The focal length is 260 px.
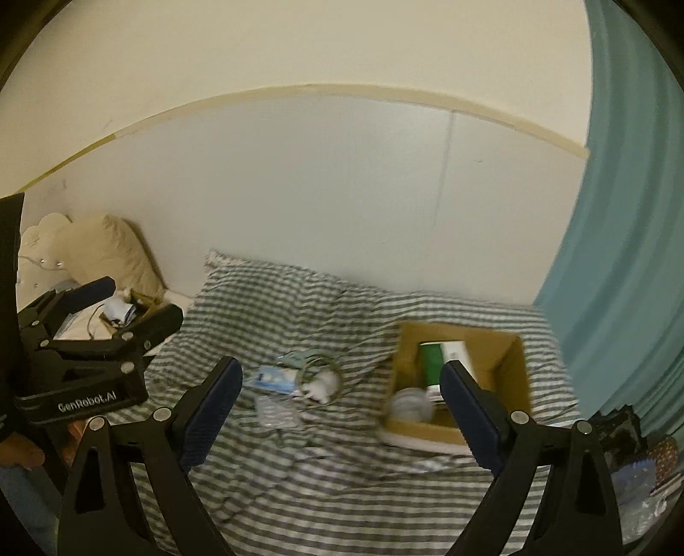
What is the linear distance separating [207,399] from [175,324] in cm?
9.4

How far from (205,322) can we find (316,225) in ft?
1.035

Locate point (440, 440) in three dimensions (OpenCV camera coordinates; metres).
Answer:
(0.126, 0.190, 0.288)

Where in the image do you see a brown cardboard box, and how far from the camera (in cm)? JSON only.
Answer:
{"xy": [508, 368], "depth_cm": 38.4}

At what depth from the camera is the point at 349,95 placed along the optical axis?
375mm

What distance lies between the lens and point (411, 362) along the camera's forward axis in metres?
0.447

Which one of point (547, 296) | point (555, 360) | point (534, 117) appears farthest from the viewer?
point (547, 296)

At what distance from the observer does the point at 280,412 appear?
1.274 feet

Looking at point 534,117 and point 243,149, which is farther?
point 243,149

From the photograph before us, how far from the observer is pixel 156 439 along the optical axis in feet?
0.183

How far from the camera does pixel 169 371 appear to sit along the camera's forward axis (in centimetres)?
42.4

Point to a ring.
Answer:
(325,382)

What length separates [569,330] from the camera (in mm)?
546

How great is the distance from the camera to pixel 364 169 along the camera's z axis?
0.458 m

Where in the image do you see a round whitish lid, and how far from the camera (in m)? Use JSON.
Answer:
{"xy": [408, 404], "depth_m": 0.327}

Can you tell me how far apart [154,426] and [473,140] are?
0.524 meters

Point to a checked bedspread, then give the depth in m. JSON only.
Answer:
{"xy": [273, 308], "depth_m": 0.535}

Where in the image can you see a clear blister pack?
(275, 412)

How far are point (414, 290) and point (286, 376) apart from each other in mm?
338

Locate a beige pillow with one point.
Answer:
[107, 252]

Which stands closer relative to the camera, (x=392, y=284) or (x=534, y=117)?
(x=534, y=117)

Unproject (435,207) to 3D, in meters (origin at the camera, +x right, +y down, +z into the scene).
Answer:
(0.177, -0.160, 0.470)

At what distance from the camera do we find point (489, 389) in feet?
1.362
